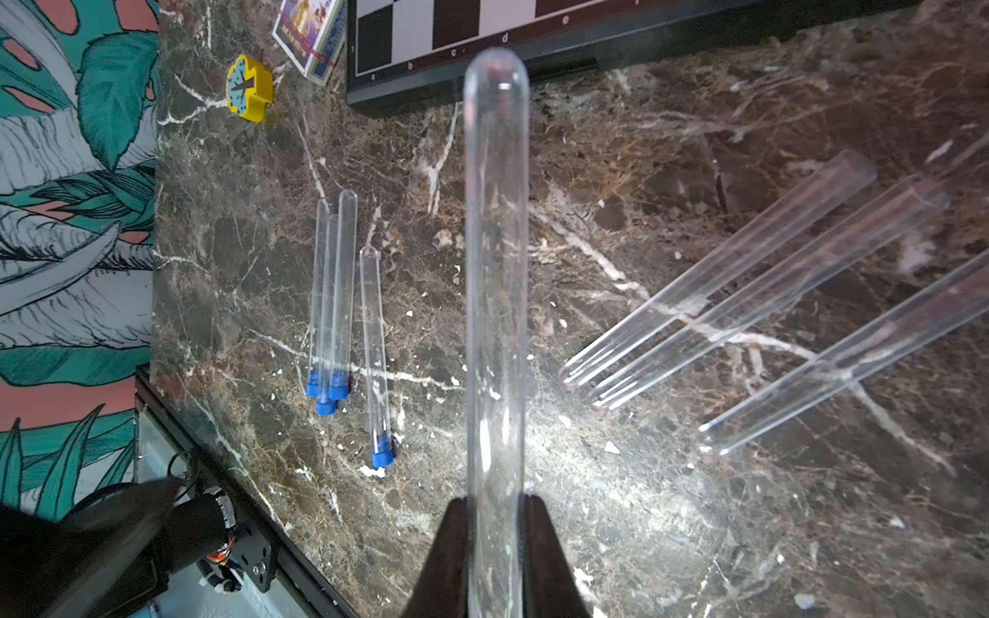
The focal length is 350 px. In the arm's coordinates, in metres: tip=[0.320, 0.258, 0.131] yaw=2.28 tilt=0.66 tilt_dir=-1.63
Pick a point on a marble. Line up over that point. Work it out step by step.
Marble: pixel (839, 522)
Going straight down, the gripper lands at: (593, 408)
Error right in the picture ~ 0.105 m
Error up in the picture ~ -0.033 m
Picture right, in the arm's axes = (cos(yaw), sin(yaw)) = (cos(2.28), sin(2.28)) = (-0.651, 0.759)
Picture up, in the arm's axes = (-sin(yaw), cos(yaw)) = (-0.759, -0.651)
Move = error right * picture right + error up * picture up = 0.105 * (-0.651, 0.759) + (-0.033) * (-0.759, -0.651) = (-0.043, 0.101) m
Goal = tip + move = (0.320, 0.258) + (-0.043, 0.101) = (0.277, 0.359) m
Distance to move = sqrt((-0.043)**2 + 0.101**2) = 0.110 m
Lined up before the move (within 0.02 m)? 0.110 >= 0.02, so no
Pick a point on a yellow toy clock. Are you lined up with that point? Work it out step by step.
Yellow toy clock: pixel (249, 78)
Going straight down, the gripper lands at: (593, 408)
Error right in the picture ~ -0.303 m
Error up in the picture ~ 0.248 m
Picture right, in the arm's axes = (cos(yaw), sin(yaw)) = (cos(2.28), sin(2.28)) = (-0.651, 0.759)
Picture up, in the arm's axes = (-sin(yaw), cos(yaw)) = (-0.759, -0.651)
Move = error right * picture right + error up * picture up = -0.303 * (-0.651, 0.759) + 0.248 * (-0.759, -0.651) = (0.009, -0.391) m
Goal = tip + move = (0.320, 0.258) + (0.009, -0.391) = (0.329, -0.133) m
Distance to move = sqrt(0.009**2 + (-0.391)**2) = 0.391 m
Lined up (within 0.02 m)? 0.391 >= 0.02, so no
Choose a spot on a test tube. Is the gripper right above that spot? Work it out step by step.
Test tube: pixel (846, 172)
Going straight down, the gripper lands at: (593, 408)
Error right in the picture ~ 0.102 m
Error up in the picture ~ 0.105 m
Picture right, in the arm's axes = (cos(yaw), sin(yaw)) = (cos(2.28), sin(2.28)) = (-0.651, 0.759)
Picture up, in the arm's axes = (-sin(yaw), cos(yaw)) = (-0.759, -0.651)
Move = error right * picture right + error up * picture up = 0.102 * (-0.651, 0.759) + 0.105 * (-0.759, -0.651) = (-0.146, 0.009) m
Goal = tip + move = (0.320, 0.258) + (-0.146, 0.009) = (0.174, 0.267) m
Distance to move = sqrt((-0.146)**2 + 0.009**2) = 0.146 m
Lined up (within 0.02 m)? 0.146 >= 0.02, so no
